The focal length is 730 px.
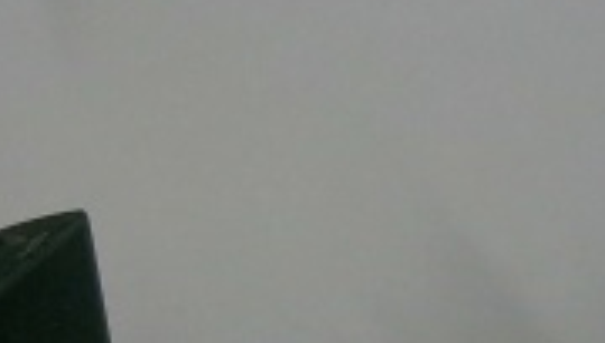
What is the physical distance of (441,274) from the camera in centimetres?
15.5

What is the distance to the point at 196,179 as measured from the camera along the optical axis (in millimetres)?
195

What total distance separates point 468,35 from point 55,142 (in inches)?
4.69

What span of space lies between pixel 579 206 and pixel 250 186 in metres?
0.081

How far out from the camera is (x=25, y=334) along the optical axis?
0.251ft

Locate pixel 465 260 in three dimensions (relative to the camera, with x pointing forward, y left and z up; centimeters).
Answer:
(15.5, -3.6, -1.9)

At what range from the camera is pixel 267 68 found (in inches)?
8.28

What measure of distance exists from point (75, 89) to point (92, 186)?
40 millimetres

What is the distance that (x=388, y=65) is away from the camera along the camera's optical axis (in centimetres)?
19.6

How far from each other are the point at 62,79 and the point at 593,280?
168mm

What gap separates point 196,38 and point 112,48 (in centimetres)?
2.8

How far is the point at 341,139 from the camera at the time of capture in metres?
0.187

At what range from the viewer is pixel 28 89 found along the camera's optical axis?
0.783 ft

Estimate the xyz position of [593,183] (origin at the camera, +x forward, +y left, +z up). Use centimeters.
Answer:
(15.5, -6.4, -0.2)

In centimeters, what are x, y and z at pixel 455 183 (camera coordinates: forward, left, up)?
(16.8, -3.6, -0.3)

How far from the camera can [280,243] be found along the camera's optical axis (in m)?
0.174

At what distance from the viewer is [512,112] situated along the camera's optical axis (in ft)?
0.570

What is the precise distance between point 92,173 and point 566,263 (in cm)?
12.8

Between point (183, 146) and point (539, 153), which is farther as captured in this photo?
point (183, 146)

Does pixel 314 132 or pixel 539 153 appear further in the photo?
pixel 314 132
